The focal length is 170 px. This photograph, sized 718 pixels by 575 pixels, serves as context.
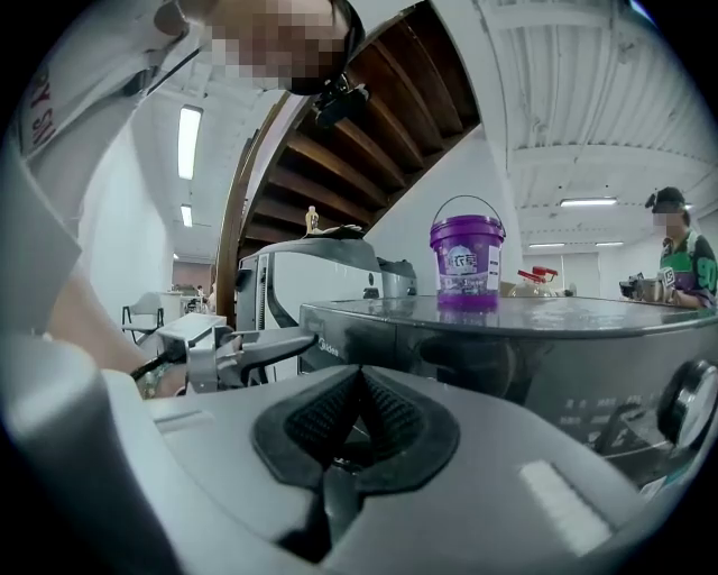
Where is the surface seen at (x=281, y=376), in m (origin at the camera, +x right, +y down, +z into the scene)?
(-0.279, 0.329, 0.514)

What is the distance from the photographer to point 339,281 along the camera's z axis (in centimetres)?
56.0

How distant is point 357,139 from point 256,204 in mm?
883

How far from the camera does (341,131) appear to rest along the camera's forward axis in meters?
0.92

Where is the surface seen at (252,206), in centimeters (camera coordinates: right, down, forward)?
(-81.1, -57.2, 108.2)

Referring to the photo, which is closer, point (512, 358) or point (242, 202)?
point (512, 358)

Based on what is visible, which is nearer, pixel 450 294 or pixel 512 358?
pixel 512 358

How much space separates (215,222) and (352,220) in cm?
373.1

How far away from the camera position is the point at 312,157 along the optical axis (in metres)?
1.00

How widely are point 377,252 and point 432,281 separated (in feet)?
2.23

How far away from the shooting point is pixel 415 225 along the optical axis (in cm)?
161.6

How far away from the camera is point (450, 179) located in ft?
4.52

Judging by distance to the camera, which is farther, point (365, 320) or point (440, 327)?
point (365, 320)

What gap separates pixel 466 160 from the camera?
127.0 centimetres

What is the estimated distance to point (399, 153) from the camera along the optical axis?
1.29 meters

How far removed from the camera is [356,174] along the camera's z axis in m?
1.33

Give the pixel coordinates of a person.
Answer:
(673,253)

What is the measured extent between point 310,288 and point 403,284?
0.83m

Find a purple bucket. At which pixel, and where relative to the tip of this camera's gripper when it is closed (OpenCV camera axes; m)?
(468, 264), offset (0.208, -0.087, 0.180)
